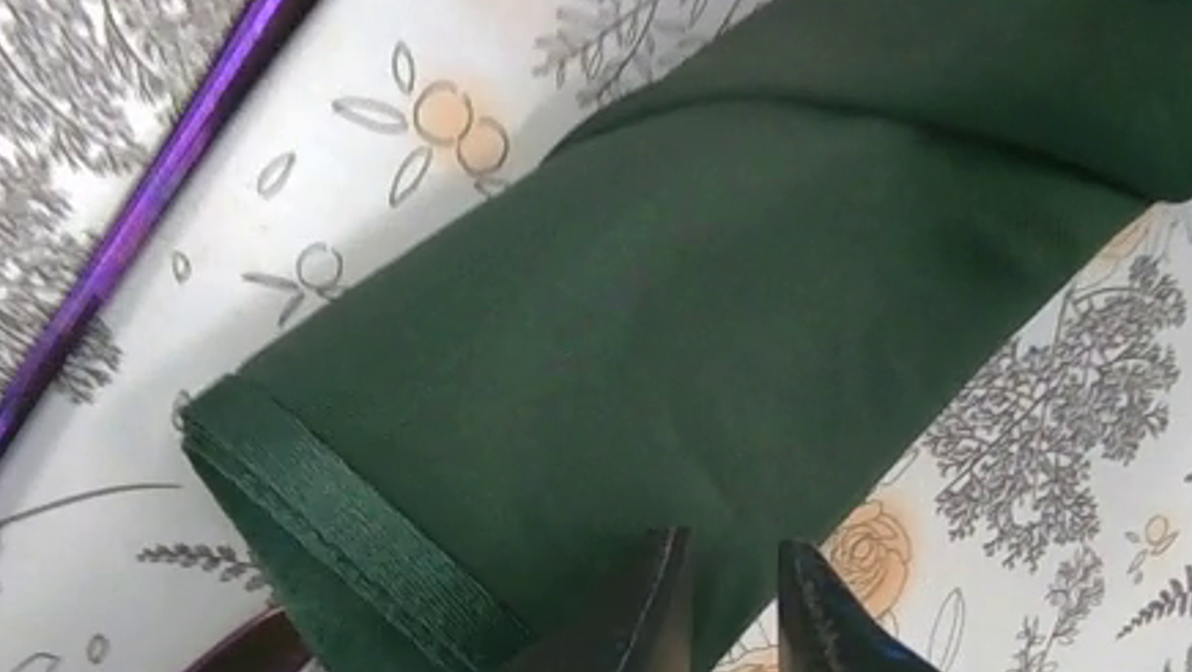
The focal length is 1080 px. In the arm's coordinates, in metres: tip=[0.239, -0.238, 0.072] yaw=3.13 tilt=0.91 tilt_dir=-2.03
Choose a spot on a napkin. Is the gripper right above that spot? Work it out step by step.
Napkin: pixel (702, 325)
Where the gripper would land: (691, 544)
Error right in the image ≈ 0.003 m
Error up in the image ≈ 0.033 m
Image right, in the arm's axes = (cos(yaw), sin(yaw)) = (cos(3.13), sin(3.13)) = (-1.000, 0.012)
Image up, in the arm's axes = (-sin(yaw), cos(yaw)) = (-0.012, -1.000)
Move = error right × image right + error up × image up = 0.003 × (-1.000, 0.012) + 0.033 × (-0.012, -1.000) = (-0.003, -0.033) m
Goal = tip + move = (0.239, -0.238) + (-0.003, -0.033) = (0.236, -0.271) m
Length of the move = √((-0.003)² + (-0.033)²) = 0.033 m
Lined up (within 0.02 m)? 0.033 ≥ 0.02, so no
